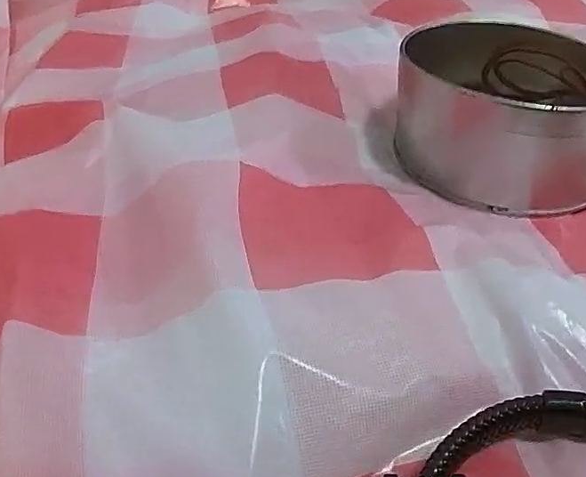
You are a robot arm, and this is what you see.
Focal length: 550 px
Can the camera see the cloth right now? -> Yes.
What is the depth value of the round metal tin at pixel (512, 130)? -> 182 mm.
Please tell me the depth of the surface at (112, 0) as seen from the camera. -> 399 mm.
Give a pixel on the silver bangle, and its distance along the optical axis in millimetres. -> I don't see any silver bangle in this image.
